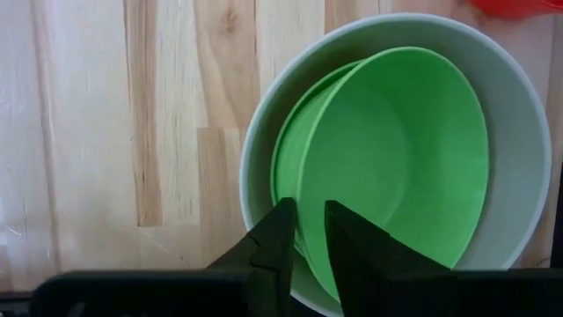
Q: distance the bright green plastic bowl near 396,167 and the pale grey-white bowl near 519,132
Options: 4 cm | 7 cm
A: 7 cm
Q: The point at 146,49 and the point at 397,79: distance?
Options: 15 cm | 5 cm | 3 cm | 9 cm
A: 15 cm
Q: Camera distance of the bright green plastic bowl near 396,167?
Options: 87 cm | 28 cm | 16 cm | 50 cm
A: 16 cm
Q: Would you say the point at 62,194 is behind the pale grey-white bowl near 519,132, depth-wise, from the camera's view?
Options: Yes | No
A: Yes
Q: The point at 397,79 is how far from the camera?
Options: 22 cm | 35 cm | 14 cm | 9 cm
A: 14 cm
